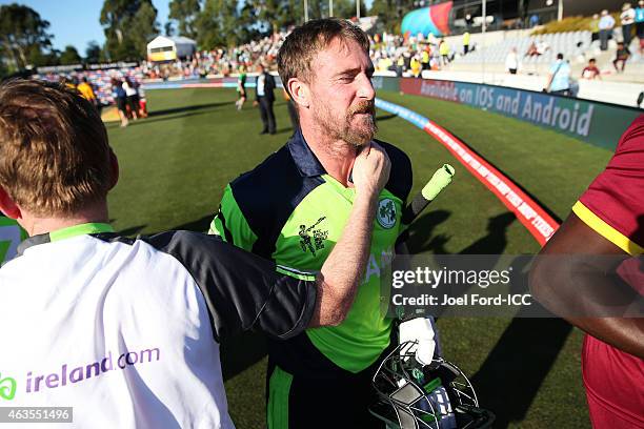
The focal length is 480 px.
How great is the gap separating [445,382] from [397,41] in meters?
46.2

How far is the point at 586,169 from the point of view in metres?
9.33

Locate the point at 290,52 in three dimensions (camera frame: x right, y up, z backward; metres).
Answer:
(-0.15, 0.77, -2.26)

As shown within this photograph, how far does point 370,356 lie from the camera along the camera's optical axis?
234cm

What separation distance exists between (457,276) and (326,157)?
3921mm

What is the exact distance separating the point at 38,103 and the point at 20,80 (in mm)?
170

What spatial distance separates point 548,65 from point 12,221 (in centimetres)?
2660

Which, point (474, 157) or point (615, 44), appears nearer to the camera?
point (474, 157)

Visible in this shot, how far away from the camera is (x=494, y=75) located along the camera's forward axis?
25750 millimetres

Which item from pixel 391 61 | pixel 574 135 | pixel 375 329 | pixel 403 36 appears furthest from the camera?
pixel 403 36

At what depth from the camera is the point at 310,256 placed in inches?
86.3

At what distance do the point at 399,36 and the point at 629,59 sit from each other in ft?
113

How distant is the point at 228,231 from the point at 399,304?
1.19m

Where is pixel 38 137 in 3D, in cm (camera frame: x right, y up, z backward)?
(-70, 19, -118)

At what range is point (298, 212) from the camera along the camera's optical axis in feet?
7.23

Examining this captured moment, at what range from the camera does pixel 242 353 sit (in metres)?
4.51

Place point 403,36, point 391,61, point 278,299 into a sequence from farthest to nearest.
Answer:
point 403,36 → point 391,61 → point 278,299

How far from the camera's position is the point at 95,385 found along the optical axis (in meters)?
1.14

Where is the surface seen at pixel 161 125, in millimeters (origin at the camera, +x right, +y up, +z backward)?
(-6594, 3654, -19625)

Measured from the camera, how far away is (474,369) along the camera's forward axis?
3.99 metres

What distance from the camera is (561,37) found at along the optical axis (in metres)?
27.9

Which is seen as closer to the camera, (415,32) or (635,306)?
(635,306)

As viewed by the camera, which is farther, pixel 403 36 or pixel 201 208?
pixel 403 36
